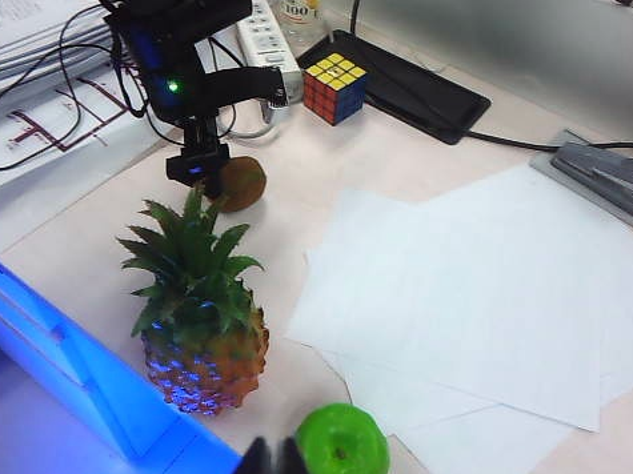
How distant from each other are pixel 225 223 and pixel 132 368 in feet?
0.612

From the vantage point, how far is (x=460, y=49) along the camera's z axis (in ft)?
2.805

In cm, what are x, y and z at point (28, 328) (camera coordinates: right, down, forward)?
(-41.9, 13.2, 90.5)

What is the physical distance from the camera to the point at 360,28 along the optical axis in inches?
36.25

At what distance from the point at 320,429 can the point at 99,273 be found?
0.967ft

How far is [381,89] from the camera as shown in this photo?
0.819 meters

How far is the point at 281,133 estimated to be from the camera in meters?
0.769

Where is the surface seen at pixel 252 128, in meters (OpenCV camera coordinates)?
(-0.082, -0.139, 0.770)

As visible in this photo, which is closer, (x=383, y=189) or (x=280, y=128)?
(x=383, y=189)

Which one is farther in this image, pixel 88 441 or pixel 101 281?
pixel 88 441

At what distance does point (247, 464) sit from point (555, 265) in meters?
0.630

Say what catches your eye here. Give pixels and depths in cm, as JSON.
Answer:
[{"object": "apple", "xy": [341, 460], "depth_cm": 47.1}, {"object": "grey stapler", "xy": [609, 175], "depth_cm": 70.3}]

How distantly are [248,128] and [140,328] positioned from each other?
0.402 m

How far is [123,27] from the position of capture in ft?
1.693

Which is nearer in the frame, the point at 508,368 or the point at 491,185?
the point at 508,368

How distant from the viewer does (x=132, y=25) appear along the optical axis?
512mm

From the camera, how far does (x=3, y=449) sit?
127.6 cm

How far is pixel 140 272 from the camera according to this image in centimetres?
63.4
